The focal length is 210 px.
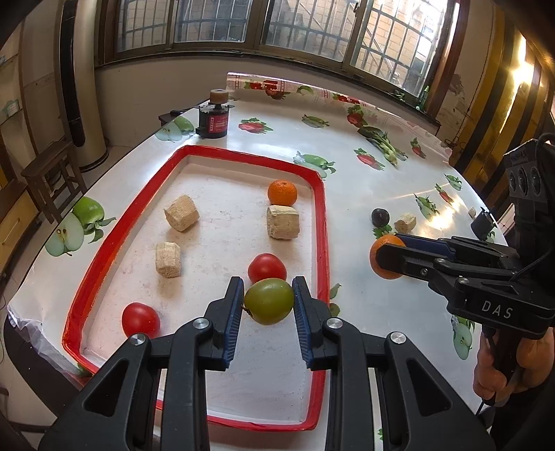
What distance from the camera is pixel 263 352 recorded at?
15.4 cm

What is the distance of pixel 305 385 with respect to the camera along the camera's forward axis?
0.139 m

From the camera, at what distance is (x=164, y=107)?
133.5cm

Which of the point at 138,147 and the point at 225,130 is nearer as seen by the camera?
the point at 138,147

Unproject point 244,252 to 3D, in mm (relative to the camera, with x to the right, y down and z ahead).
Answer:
(-22, 25, 217)

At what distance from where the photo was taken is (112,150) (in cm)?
158.9

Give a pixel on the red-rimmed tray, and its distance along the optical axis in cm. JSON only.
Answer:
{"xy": [320, 194], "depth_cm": 26.7}

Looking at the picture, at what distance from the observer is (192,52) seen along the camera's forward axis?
1.020m

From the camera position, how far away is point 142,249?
0.195 metres

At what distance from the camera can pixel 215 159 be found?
0.300 metres

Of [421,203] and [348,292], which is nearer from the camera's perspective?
[348,292]

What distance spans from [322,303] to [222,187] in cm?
22.1

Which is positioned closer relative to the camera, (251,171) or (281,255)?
(281,255)

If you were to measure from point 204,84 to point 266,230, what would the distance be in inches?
57.02

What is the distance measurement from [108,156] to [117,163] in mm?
1884

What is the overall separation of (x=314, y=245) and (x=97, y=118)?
2.033 m

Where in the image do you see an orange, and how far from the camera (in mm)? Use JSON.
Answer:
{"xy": [282, 193], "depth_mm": 250}

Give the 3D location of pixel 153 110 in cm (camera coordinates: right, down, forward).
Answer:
(-90.8, -94.1, 135.6)

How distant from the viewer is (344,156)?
414 mm

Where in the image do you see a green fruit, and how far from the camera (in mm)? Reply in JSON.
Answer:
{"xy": [269, 301], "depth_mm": 104}
